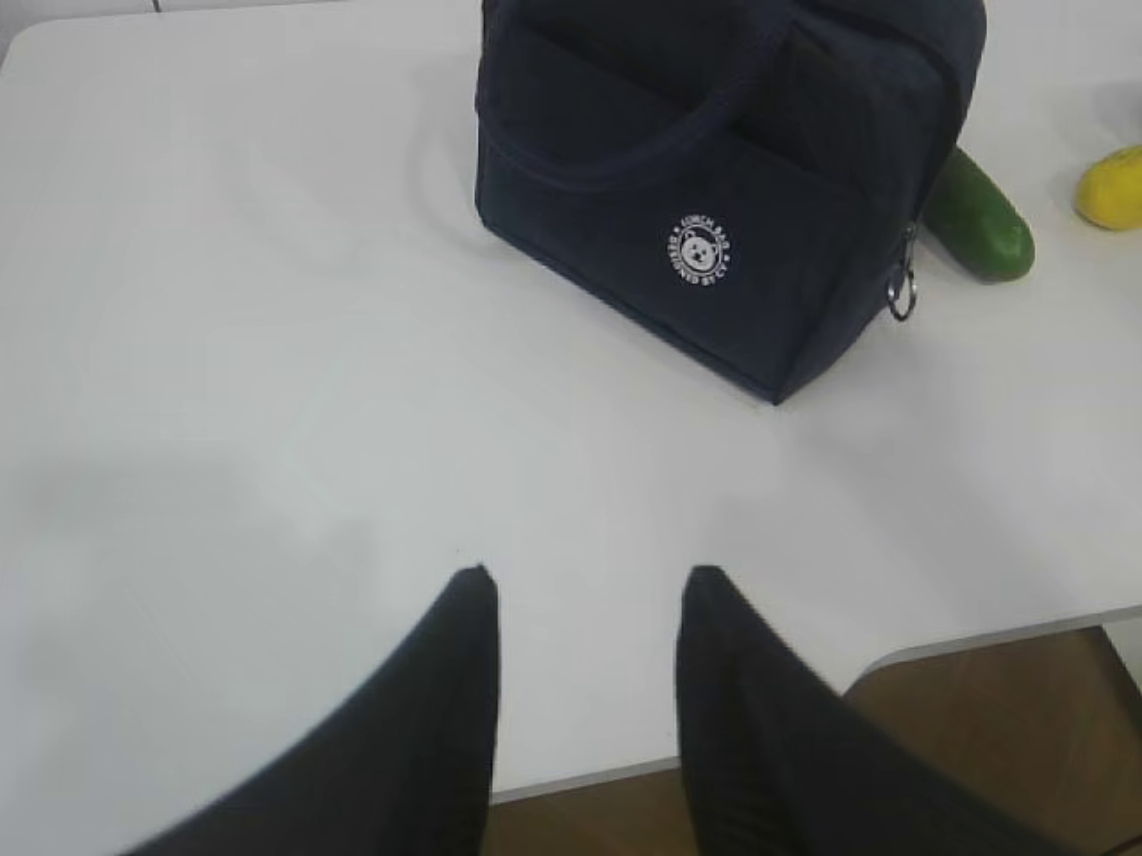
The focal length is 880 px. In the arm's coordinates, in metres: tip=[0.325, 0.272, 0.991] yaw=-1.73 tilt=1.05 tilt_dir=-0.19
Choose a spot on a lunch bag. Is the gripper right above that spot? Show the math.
Lunch bag: at (719, 164)
Spot straight below the gripper: below the image
Offset right in the image ≈ 0.066 m
Offset up in the image ≈ 0.265 m
Image right, in the arm's axes = (cos(yaw), sin(yaw)) = (cos(-1.73), sin(-1.73)) = (-0.159, -0.987)
Image up, in the arm's axes = (-sin(yaw), cos(yaw)) = (0.987, -0.159)
Move = offset right × image right + offset up × image up = 0.066 × (-0.159, -0.987) + 0.265 × (0.987, -0.159) = (0.251, -0.107) m
Goal = tip + move = (0.325, 0.272) + (0.251, -0.107) = (0.576, 0.165) m
Length of the move = √(0.251² + (-0.107)²) = 0.273 m
Lined up (within 0.02 m)? 0.273 ≥ 0.02, so no
